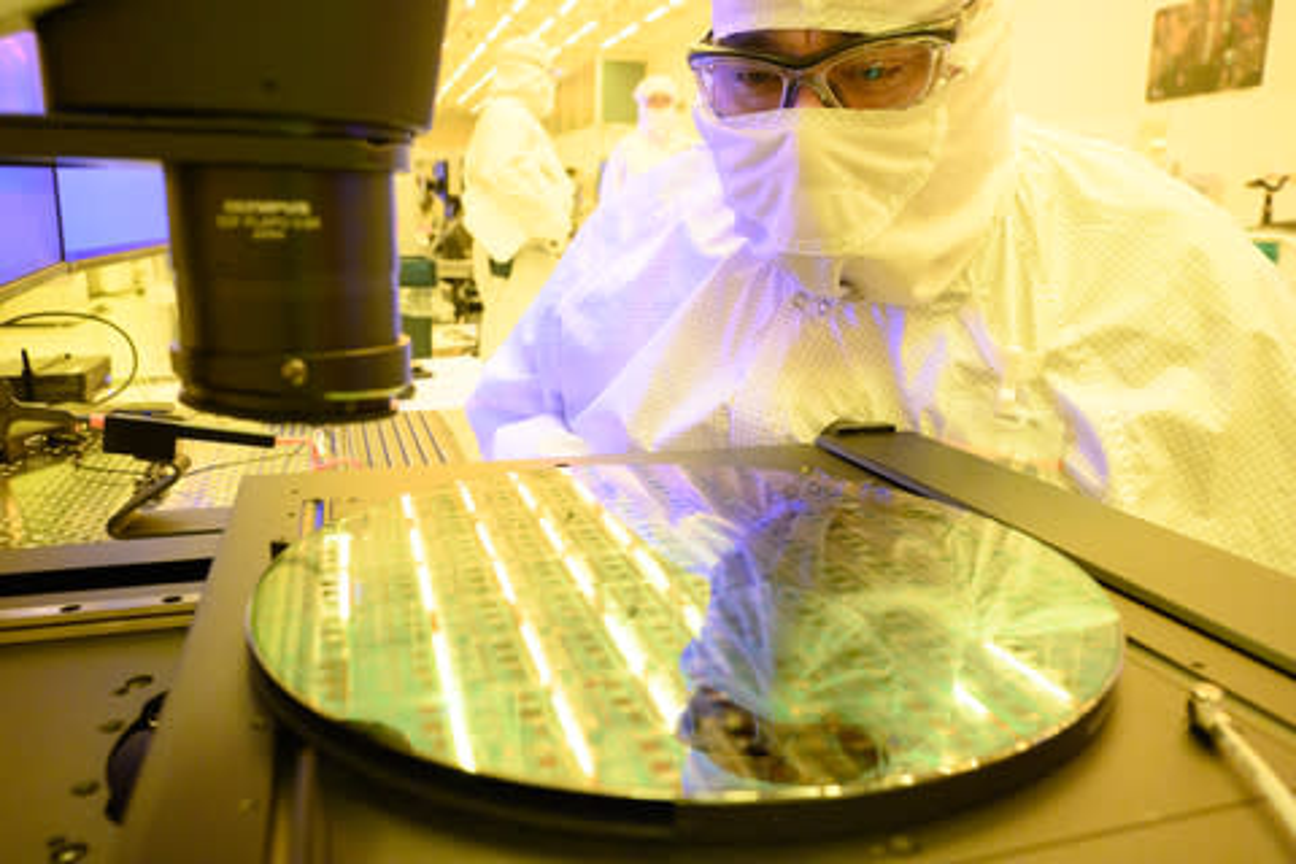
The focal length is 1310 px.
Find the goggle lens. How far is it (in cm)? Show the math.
Pixel: (827, 79)
Edges: (703, 87), (940, 66)
Span in the image = √((940 − 703)² + (87 − 66)²) = 238 px
True span ≈ 14.5 cm
Depth = focal length × true span ÷ span in the image = 1310 × 14.5 ÷ 238 = 79.8 cm
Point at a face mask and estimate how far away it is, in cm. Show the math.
Pixel: (822, 174)
Edges: (722, 184), (935, 160)
Span in the image = √((935 − 722)² + (184 − 160)²) = 214 px
True span ≈ 13.0 cm
Depth = focal length × true span ÷ span in the image = 1310 × 13.0 ÷ 214 = 79.6 cm
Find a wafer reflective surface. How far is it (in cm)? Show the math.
Pixel: (687, 635)
Edges: (249, 619), (1116, 652)
Span in the image = √((1116 − 249)² + (652 − 619)²) = 868 px
True span ≈ 32.4 cm
Depth = focal length × true span ÷ span in the image = 1310 × 32.4 ÷ 868 = 48.9 cm
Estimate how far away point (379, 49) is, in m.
0.458
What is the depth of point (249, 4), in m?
0.443
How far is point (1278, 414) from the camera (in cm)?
80.9
